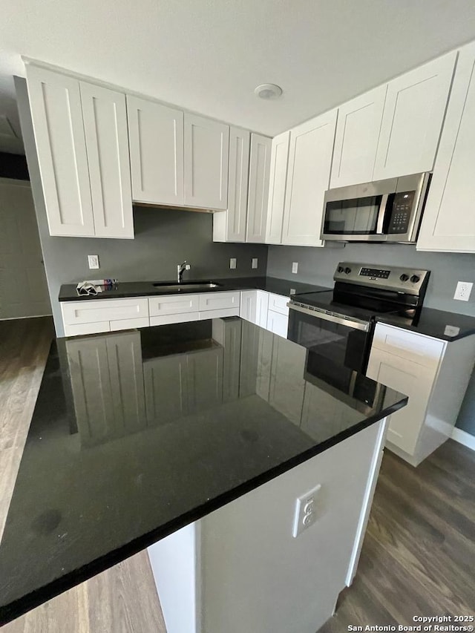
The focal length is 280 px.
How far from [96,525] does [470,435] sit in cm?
255

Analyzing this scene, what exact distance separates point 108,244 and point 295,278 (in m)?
2.03

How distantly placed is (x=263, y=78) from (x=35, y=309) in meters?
4.85

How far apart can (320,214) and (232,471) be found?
2.39m

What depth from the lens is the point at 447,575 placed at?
1.26 m

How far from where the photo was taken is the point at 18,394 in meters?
2.49

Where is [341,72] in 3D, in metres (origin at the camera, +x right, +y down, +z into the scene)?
(0.67, -1.58, 1.80)

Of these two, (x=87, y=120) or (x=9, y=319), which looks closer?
(x=87, y=120)

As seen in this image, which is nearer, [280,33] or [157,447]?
[157,447]

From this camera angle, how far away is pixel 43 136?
1960 mm

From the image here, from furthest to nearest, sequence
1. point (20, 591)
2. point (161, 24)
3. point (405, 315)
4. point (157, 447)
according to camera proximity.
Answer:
1. point (405, 315)
2. point (161, 24)
3. point (157, 447)
4. point (20, 591)

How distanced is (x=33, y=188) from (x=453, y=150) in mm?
2903

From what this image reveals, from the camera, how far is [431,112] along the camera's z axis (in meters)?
1.71

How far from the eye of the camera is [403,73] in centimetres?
180

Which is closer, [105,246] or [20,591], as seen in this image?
[20,591]

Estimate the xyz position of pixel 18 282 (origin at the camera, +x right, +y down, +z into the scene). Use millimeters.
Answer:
(-3570, -558, 4535)

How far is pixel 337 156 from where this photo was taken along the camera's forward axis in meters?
2.28

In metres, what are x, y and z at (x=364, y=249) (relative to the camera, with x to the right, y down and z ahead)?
(1.15, -0.60, 2.50)

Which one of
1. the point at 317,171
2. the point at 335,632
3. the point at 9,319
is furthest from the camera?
the point at 9,319

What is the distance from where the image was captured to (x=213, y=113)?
7.92 ft

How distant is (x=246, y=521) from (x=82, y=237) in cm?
256

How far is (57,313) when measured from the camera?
7.66ft

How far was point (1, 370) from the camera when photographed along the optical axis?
9.46 feet
